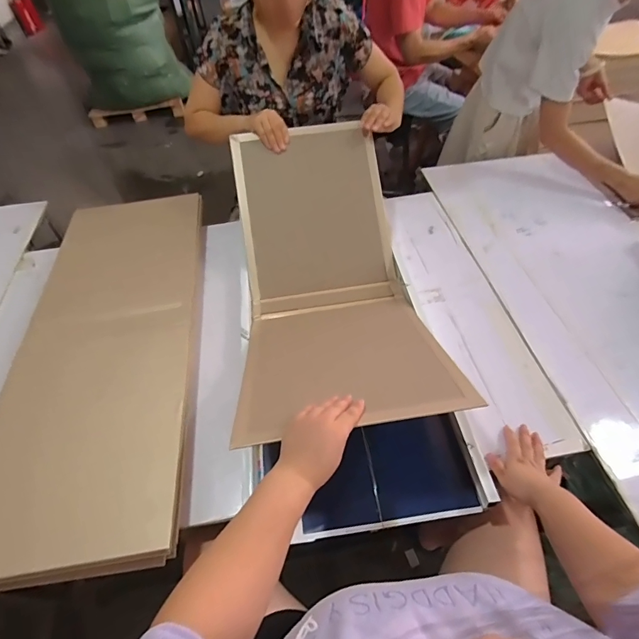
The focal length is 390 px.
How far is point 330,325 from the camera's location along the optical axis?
0.847 metres

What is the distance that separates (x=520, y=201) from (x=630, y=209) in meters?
0.303

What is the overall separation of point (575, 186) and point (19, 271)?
5.337 feet

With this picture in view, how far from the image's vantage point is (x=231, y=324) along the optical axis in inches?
37.28

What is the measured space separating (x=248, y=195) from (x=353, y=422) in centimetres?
69.6

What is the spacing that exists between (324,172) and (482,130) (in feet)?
2.165

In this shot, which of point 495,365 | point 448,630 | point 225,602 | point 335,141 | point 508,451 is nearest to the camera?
point 448,630

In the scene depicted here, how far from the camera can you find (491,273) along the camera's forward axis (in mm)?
953

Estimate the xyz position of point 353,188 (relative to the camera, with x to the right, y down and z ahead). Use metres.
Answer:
(0.087, -0.333, 1.000)

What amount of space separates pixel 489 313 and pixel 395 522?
19.37 inches

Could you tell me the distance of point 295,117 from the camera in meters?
1.114

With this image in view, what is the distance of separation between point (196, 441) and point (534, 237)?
0.978 meters

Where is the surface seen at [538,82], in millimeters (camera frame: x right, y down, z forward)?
(612, -663, 1097)

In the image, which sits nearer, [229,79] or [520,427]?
[520,427]

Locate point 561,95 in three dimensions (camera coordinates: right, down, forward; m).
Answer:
(0.661, -0.613, 1.071)

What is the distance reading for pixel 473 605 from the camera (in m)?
0.303

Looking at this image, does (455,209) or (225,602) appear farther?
(455,209)

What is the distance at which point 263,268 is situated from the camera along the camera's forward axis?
1.022 m

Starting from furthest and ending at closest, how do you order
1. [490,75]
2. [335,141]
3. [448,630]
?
[490,75]
[335,141]
[448,630]

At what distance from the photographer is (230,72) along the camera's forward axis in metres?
1.057

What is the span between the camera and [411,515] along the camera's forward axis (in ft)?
2.114

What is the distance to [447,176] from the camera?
1247 mm

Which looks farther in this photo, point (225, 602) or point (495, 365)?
point (495, 365)
